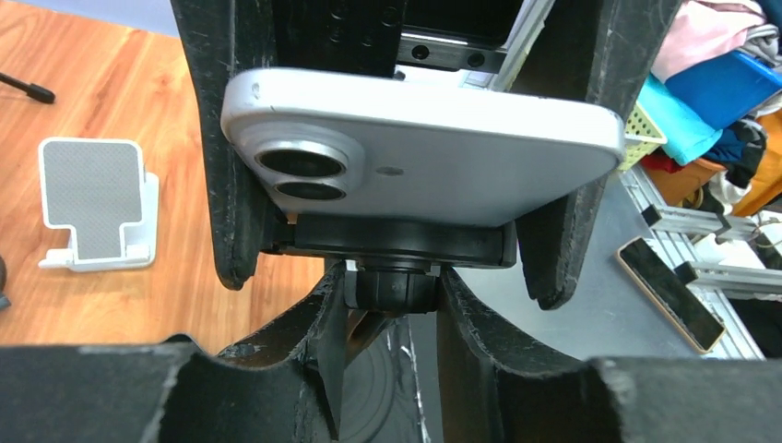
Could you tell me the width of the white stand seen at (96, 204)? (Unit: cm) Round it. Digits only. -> 10
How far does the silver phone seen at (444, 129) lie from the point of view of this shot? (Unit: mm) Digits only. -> 64
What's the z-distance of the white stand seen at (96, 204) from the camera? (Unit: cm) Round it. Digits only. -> 31
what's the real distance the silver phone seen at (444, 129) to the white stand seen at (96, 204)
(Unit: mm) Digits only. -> 342
